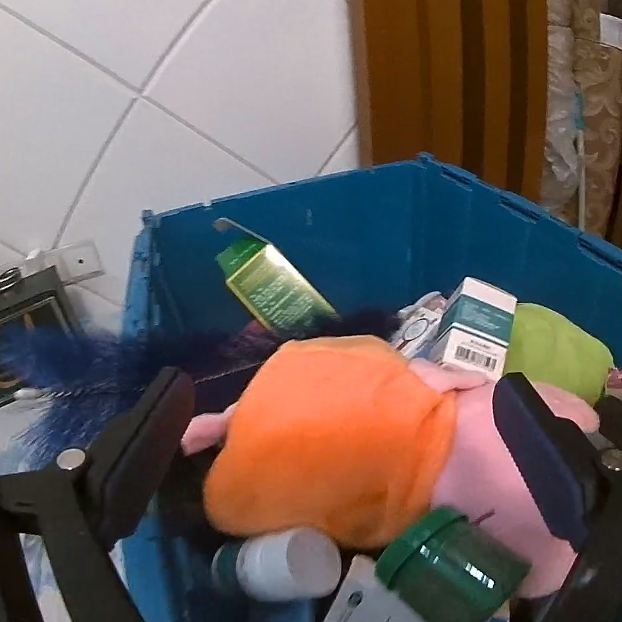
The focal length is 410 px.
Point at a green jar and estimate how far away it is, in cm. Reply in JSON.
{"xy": [442, 564], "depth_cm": 10.0}
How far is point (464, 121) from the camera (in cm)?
80.5
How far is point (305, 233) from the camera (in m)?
0.558
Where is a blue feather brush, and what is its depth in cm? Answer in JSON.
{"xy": [75, 364], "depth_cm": 15.5}
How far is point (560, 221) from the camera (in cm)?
35.2
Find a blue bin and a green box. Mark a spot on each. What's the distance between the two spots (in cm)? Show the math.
Blue bin: pixel (375, 224), depth ≈ 59.4 cm
Green box: pixel (275, 284), depth ≈ 34.8 cm
Gap in the image plane ≈ 13.0 cm
Depth gap = 59.4 - 34.8 = 24.6 cm
Distance = sqrt(gap in the image plane^2 + depth gap^2) = sqrt(13.0^2 + 24.6^2) = 27.8 cm
